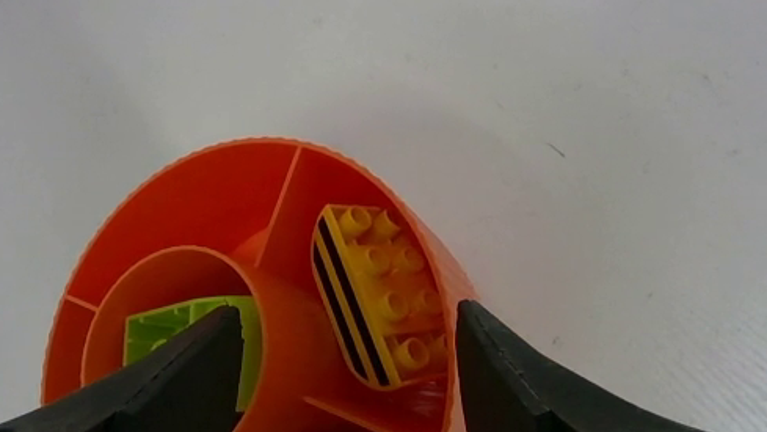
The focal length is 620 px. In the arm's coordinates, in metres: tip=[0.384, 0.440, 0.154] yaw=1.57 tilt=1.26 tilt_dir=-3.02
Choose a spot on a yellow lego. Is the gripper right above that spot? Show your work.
Yellow lego: pixel (372, 272)
Going straight down, the gripper lands at: (395, 343)
Error right in the picture ≈ -0.007 m
Error up in the picture ≈ 0.023 m
Picture right, in the arm's axes = (cos(yaw), sin(yaw)) = (cos(1.57), sin(1.57)) = (0.001, 1.000)
Picture up, in the arm's axes = (-sin(yaw), cos(yaw)) = (-1.000, 0.001)
Move = error right · picture right + error up · picture up = -0.007 · (0.001, 1.000) + 0.023 · (-1.000, 0.001) = (-0.023, -0.007) m
Target = tip + move = (0.384, 0.440) + (-0.023, -0.007) = (0.361, 0.433) m
Distance to move = √((-0.023)² + (-0.007)²) = 0.024 m
Lined up (within 0.02 m)? 0.024 ≥ 0.02, so no
